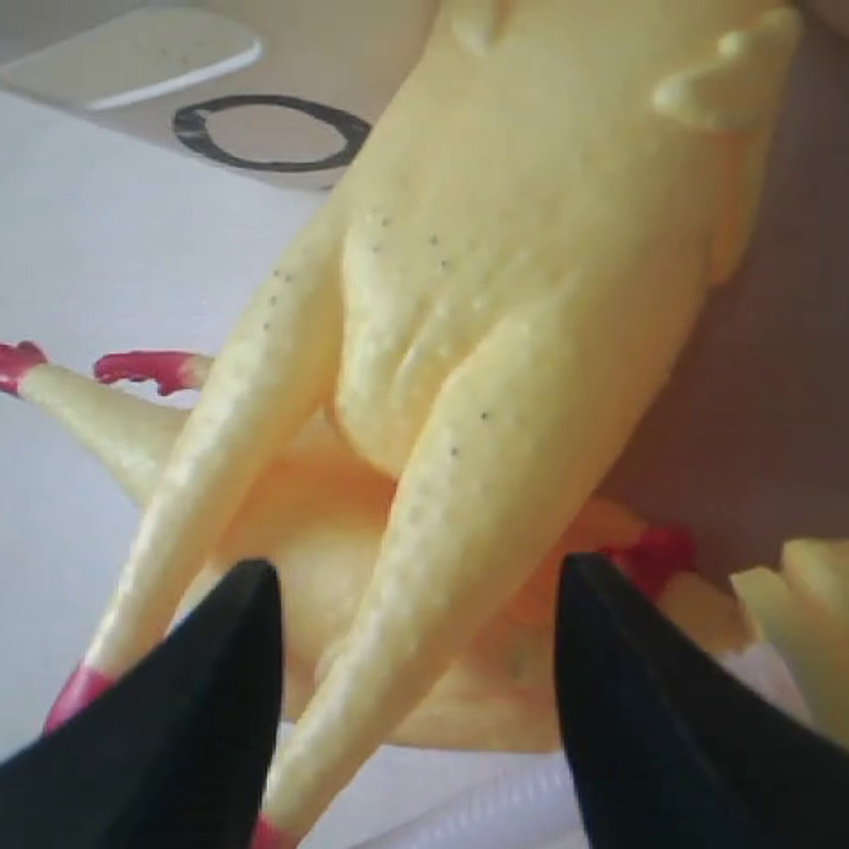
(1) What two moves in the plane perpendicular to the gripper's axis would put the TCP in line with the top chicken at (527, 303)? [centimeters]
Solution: right by 1.8 cm, up by 3.4 cm
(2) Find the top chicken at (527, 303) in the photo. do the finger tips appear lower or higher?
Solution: lower
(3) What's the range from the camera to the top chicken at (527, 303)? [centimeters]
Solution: around 15.2 cm
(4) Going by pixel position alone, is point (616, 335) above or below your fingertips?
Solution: above
